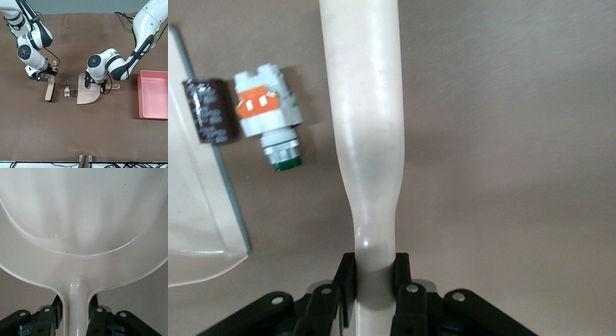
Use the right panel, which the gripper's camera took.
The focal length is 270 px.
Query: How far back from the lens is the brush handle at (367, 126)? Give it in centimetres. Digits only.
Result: 12.7
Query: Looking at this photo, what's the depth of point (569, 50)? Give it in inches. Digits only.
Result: 7.6
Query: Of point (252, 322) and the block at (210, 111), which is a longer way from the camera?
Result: block at (210, 111)
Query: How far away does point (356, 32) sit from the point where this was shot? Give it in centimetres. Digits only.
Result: 12.0
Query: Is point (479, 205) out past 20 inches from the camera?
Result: No.
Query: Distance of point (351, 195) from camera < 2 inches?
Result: No.
